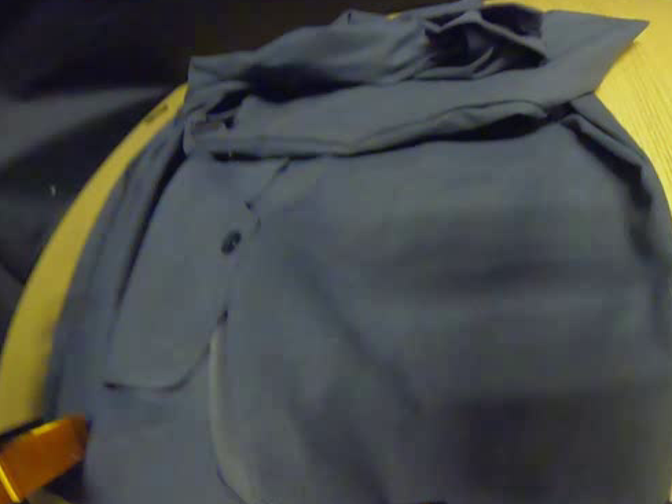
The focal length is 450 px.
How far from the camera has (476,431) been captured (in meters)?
0.134

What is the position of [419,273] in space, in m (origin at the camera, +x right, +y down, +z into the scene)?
(0.038, 0.011, 0.194)

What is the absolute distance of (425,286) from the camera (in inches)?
7.40

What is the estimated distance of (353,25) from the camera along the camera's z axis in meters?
0.348

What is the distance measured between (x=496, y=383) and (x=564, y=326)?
0.121ft

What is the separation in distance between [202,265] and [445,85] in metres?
0.223

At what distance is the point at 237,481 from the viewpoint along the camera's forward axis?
15.8cm

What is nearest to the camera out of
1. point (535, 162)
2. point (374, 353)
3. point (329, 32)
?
point (374, 353)

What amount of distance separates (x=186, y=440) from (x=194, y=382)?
3.1 centimetres

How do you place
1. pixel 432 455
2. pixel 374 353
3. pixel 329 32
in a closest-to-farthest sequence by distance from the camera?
pixel 432 455 → pixel 374 353 → pixel 329 32

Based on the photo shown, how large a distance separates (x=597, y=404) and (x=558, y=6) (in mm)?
538

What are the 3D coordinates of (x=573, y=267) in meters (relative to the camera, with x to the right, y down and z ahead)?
(0.098, 0.005, 0.163)

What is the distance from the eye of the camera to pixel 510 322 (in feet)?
0.516

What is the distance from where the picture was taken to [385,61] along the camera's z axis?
0.351 metres

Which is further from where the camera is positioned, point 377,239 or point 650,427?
point 377,239

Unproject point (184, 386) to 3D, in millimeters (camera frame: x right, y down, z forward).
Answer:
(-81, 66, 202)

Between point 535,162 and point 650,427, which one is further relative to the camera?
point 535,162

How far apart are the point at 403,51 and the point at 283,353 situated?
30.1 cm

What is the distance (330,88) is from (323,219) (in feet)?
0.644

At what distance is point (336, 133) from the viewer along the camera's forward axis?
30.2cm

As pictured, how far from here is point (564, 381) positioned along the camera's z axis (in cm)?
13.1

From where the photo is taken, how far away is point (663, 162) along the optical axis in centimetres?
19.1
